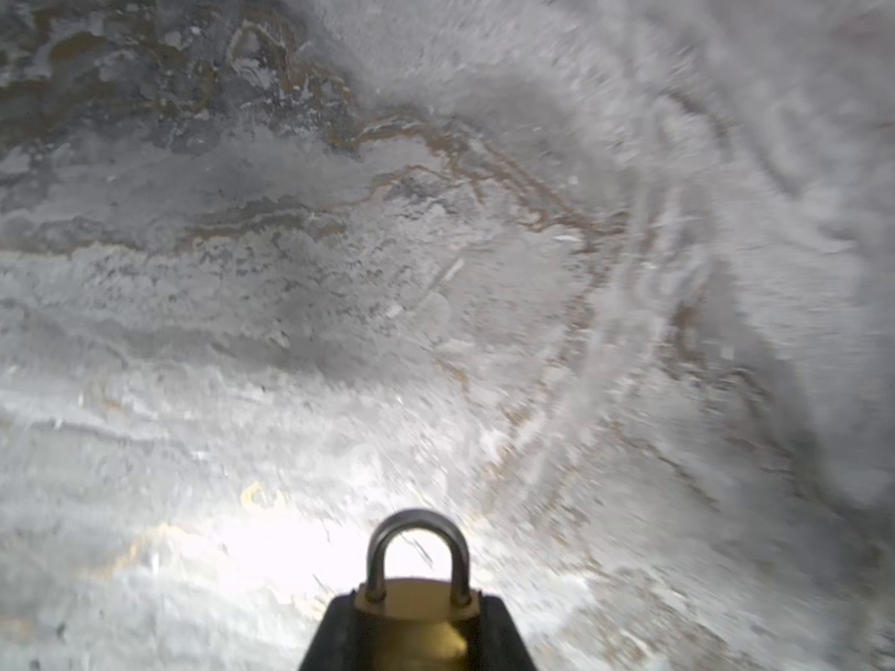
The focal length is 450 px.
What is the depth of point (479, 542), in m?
0.18
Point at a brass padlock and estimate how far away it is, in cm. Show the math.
Position in the image: (420, 616)
Edge pixels: (360, 617), (478, 617)
Size in the image = 478 - 360 = 118 px
True size ≈ 2.3 cm
Distance from the camera = focal length * true size / size in the image = 450 * 2.3 / 118 = 8.8 cm
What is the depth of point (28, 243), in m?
0.13
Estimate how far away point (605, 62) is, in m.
0.17
